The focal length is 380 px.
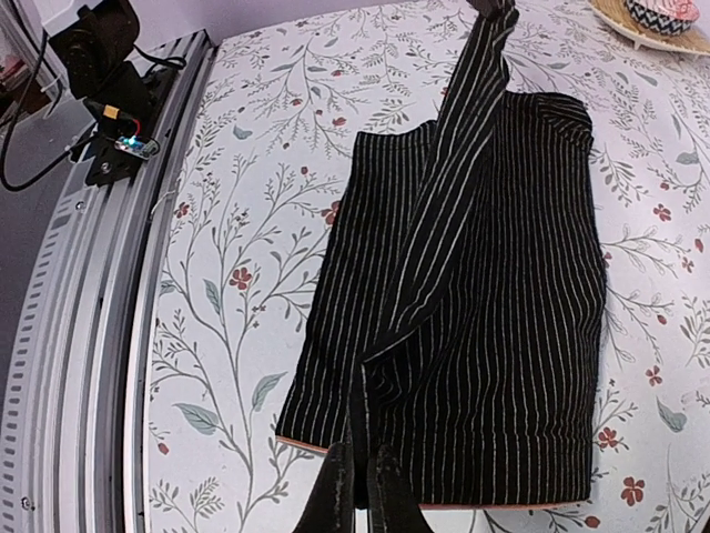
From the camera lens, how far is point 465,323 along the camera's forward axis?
0.191 metres

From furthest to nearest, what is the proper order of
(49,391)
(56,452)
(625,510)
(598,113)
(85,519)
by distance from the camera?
1. (598,113)
2. (49,391)
3. (56,452)
4. (85,519)
5. (625,510)

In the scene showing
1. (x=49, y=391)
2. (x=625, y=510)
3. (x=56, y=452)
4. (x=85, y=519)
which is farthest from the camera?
(x=49, y=391)

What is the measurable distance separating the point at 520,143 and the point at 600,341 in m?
0.152

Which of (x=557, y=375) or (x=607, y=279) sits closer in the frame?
(x=557, y=375)

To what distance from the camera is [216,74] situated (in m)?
0.385

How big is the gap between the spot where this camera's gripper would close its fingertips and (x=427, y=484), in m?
0.080

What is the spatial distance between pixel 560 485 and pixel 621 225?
7.00 inches

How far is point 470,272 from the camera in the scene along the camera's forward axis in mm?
205

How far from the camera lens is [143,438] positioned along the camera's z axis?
196 mm

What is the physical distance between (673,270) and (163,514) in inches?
14.30

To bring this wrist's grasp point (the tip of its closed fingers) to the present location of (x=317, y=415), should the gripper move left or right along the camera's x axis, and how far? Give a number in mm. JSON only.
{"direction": "left", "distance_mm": 22}

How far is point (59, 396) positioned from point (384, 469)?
27.3 cm

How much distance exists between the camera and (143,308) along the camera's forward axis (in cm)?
26.0

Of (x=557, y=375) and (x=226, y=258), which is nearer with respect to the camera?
(x=557, y=375)

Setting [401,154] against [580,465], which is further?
[401,154]

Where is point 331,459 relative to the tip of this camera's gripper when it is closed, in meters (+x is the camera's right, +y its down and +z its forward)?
(-0.008, -0.005, -0.011)

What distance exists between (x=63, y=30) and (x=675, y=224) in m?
0.533

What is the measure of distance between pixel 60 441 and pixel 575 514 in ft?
1.089

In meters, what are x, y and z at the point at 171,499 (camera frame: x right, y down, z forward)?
(-0.109, 0.137, 0.173)

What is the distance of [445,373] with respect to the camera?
0.179m

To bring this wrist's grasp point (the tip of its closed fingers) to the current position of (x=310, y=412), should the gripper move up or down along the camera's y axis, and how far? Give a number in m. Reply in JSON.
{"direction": "down", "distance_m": 0.025}

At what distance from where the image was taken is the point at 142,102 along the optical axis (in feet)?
1.106

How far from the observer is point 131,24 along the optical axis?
27.6 centimetres

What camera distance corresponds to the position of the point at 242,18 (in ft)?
1.564

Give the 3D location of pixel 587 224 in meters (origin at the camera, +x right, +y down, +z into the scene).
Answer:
(0.154, -0.026, 0.220)

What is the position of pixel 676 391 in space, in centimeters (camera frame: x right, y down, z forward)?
(19.1, 7.6, 16.1)
